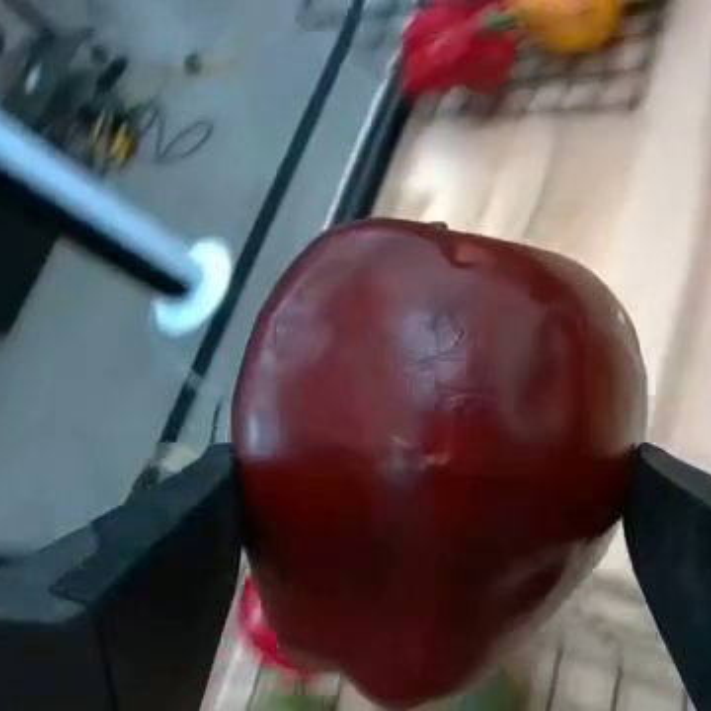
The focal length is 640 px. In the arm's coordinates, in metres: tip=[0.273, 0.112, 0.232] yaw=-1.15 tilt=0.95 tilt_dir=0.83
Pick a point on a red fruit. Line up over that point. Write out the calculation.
Red fruit: at (443, 386)
Going straight down, the gripper lands at: (435, 472)
Gap right in the picture ~ 0.014 m
Gap up in the picture ~ 0.002 m
Picture right, in the arm's axes = (cos(yaw), sin(yaw)) = (cos(-1.15), sin(-1.15)) = (0.408, -0.913)
Picture up, in the arm's axes = (-sin(yaw), cos(yaw)) = (0.913, 0.408)
Move = gap right * picture right + gap up * picture up = 0.014 * (0.408, -0.913) + 0.002 * (0.913, 0.408) = (0.008, -0.012) m
Target = tip + move = (0.273, 0.112) + (0.008, -0.012) = (0.281, 0.100) m
Length of the move = sqrt(0.008**2 + (-0.012)**2) = 0.014 m
Already lined up (within 0.02 m)? 0.014 < 0.02, so yes
